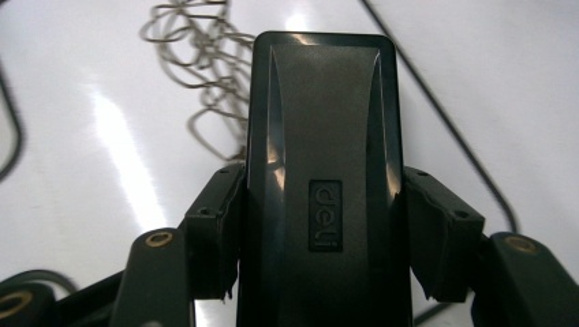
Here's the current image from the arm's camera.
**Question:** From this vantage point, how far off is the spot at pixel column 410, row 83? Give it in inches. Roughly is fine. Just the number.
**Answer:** 5

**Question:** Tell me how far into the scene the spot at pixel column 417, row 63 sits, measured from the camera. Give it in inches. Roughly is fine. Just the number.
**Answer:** 5

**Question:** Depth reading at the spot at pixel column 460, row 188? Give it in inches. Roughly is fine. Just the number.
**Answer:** 5

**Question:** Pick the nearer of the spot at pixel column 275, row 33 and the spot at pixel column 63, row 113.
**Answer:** spot at pixel column 275, row 33

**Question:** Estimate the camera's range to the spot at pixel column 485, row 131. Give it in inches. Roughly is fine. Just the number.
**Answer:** 5

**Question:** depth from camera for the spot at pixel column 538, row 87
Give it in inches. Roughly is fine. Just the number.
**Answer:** 5

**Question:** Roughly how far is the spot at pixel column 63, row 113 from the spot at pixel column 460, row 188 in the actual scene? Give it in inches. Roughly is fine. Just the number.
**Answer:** 7

